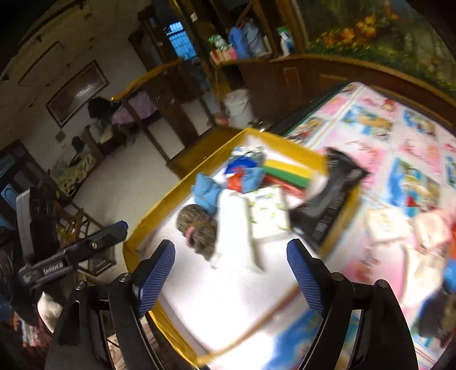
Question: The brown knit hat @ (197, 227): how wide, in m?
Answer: Looks like 0.048 meters.

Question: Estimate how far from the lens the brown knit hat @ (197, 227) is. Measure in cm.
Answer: Maybe 23.1 centimeters.

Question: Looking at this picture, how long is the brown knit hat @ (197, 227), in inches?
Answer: 2.7 inches.

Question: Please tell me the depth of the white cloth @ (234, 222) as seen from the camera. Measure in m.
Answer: Roughly 0.222 meters.

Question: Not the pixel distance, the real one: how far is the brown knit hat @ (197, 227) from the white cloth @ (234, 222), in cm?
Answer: Best guess: 5.0 centimeters.

